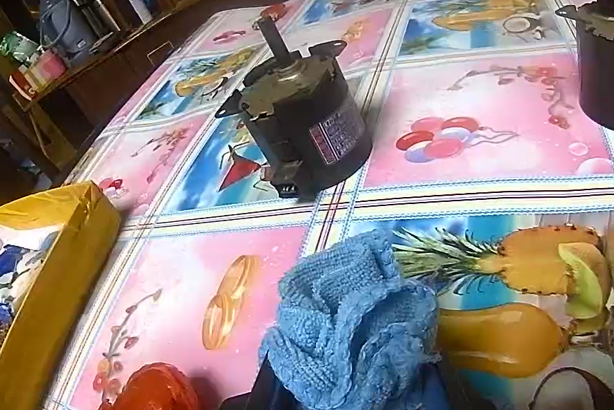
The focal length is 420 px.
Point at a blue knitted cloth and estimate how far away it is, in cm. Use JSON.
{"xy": [350, 339], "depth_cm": 10.3}
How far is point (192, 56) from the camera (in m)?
0.497
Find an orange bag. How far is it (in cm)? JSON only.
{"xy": [155, 407], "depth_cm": 13.8}
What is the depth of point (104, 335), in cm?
22.4
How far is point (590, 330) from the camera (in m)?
0.134
